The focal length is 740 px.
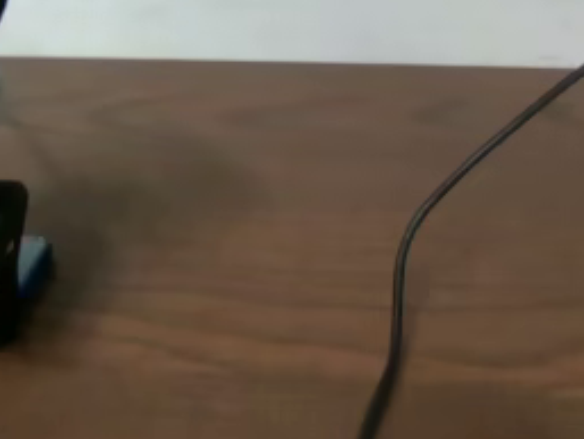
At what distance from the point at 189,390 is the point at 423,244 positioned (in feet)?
0.498

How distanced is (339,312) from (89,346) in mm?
119

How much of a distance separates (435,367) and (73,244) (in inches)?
8.38

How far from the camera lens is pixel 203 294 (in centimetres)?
37.8

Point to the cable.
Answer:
(389, 360)

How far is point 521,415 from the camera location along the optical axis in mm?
305

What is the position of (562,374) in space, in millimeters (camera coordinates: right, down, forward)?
(118, 67, 323)

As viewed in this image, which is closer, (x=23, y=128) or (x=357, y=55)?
(x=23, y=128)

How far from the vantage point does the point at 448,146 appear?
490mm

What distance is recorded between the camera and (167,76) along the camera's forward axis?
1.997ft

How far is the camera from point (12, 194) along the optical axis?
320 millimetres

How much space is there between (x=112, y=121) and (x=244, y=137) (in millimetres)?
104

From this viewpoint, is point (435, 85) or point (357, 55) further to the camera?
point (357, 55)

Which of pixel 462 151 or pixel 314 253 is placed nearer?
pixel 314 253

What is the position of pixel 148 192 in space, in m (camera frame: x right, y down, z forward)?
(-0.089, -0.017, 0.461)

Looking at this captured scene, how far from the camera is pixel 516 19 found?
0.579 metres

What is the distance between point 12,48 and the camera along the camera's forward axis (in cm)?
66.1

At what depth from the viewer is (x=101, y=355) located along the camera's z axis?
0.347 metres
